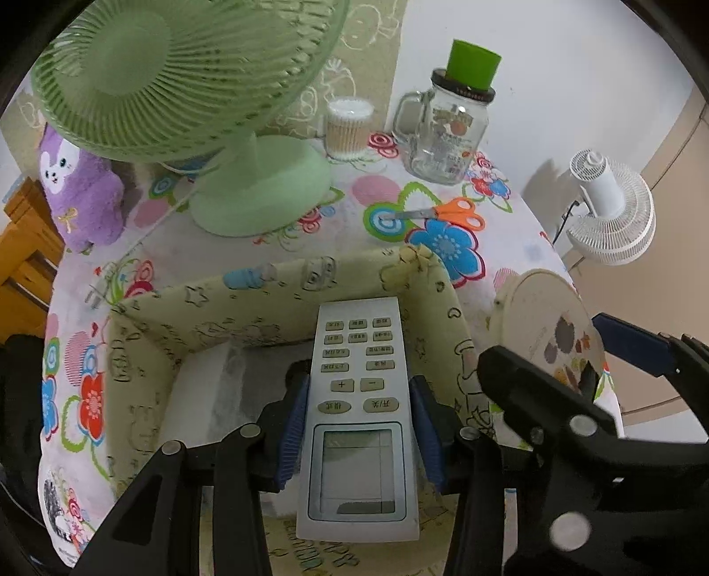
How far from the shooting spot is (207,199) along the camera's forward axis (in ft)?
0.830

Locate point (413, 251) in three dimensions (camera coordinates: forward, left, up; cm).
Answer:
(13.8, -3.0, 3.0)

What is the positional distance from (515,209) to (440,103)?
0.182 metres

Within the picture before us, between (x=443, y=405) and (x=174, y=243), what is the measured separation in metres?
0.301

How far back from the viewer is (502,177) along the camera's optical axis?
13.57 inches

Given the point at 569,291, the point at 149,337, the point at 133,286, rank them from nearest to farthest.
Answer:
1. the point at 569,291
2. the point at 149,337
3. the point at 133,286

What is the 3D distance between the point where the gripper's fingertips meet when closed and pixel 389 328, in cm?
3.0

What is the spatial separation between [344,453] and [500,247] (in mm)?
285

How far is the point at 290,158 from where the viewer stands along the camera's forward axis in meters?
0.278

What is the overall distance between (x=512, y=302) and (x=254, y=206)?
25.2 cm

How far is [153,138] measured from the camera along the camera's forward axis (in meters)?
0.105

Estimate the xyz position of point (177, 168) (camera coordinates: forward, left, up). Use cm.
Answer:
(29.5, 26.3, 20.7)

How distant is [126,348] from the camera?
116mm

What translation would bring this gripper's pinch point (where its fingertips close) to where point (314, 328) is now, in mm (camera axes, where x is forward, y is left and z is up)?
(46, 28, 22)

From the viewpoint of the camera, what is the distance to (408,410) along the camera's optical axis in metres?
0.099

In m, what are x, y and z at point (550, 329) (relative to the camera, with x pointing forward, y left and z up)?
(0.091, -0.079, -0.008)

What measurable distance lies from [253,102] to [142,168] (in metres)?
0.306

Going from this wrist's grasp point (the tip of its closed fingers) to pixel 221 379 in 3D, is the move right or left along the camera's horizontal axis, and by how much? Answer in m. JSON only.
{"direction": "left", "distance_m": 0.078}

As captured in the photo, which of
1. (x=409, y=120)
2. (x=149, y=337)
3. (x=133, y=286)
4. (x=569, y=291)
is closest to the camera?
(x=569, y=291)

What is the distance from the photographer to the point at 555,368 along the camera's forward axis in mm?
86

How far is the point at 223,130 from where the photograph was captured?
0.447ft

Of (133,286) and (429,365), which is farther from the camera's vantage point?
(133,286)

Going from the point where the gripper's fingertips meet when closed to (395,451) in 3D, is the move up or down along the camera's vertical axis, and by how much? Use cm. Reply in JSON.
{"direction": "down", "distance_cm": 1.8}

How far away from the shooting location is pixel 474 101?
198mm

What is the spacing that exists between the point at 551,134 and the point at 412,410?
0.688m

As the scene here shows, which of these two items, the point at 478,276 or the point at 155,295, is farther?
the point at 478,276

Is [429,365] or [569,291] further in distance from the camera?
[429,365]
